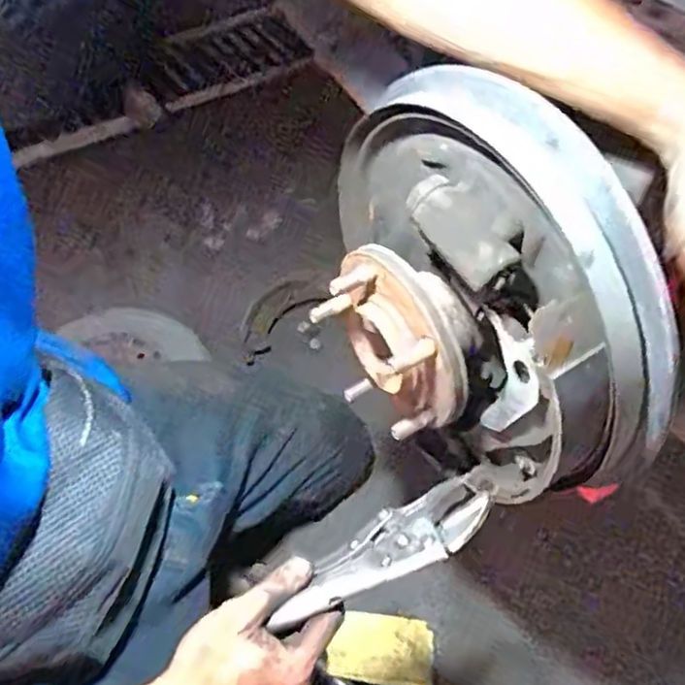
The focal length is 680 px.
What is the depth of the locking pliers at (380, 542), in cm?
46.6
